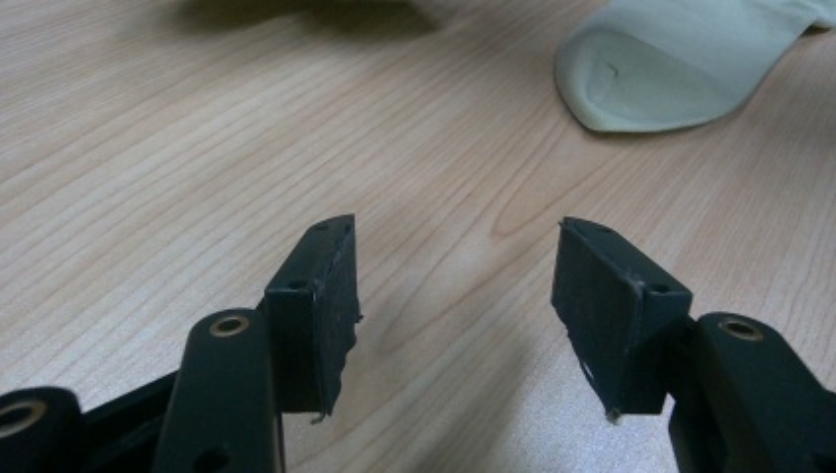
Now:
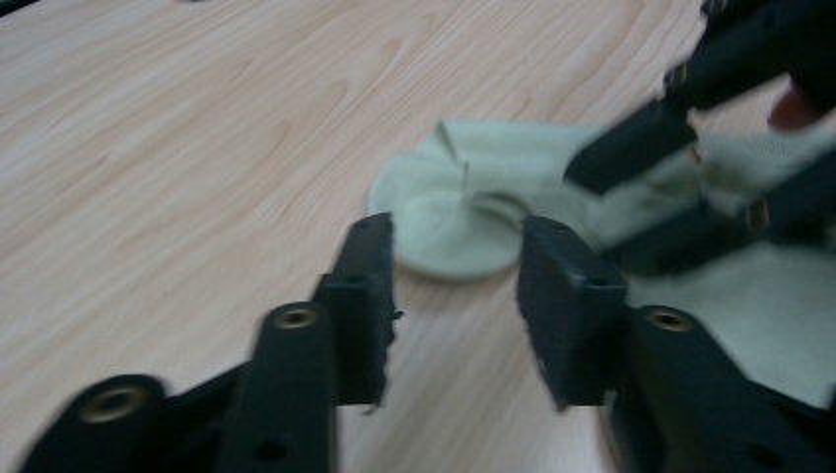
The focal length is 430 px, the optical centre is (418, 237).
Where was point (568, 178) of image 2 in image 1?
moved
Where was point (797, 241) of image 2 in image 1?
moved
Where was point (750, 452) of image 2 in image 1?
on the gripper
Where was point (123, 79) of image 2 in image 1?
out of view
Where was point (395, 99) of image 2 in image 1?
out of view
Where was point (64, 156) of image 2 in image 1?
out of view
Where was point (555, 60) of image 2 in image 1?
out of view
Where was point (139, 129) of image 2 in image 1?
out of view
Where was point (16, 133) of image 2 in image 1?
out of view
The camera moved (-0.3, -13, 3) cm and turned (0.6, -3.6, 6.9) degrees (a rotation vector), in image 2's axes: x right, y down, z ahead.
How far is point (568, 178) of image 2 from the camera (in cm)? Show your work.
Match in image 1: it moved, so can't triangulate
Depth ~ 15.9 cm
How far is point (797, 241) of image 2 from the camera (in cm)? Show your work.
Match in image 1: it moved, so can't triangulate
Depth ~ 10.3 cm
